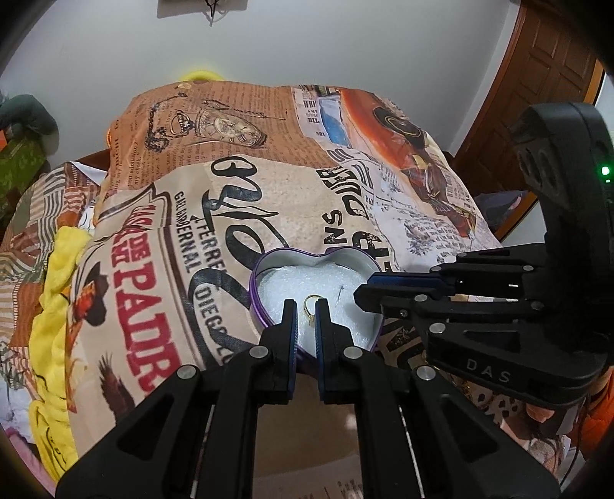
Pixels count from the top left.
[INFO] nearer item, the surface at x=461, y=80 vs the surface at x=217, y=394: surface at x=217, y=394
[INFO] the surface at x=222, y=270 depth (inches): 7.0
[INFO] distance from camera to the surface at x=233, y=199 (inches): 9.5
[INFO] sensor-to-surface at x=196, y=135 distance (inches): 12.8
